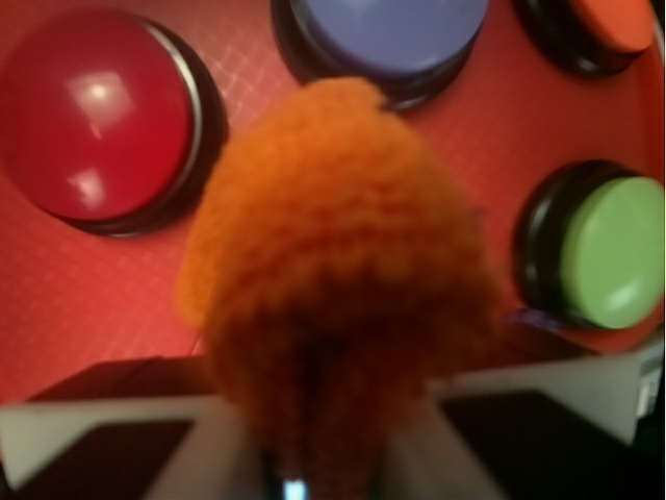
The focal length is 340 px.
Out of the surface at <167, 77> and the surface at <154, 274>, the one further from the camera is the surface at <154, 274>.
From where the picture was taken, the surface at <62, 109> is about 0.102 meters away.
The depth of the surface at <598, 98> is 0.164 meters.
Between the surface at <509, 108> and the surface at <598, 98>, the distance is 0.057 meters.
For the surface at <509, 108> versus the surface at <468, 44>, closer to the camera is the surface at <468, 44>.
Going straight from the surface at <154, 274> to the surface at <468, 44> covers 0.158 meters.
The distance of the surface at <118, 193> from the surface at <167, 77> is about 0.041 meters.
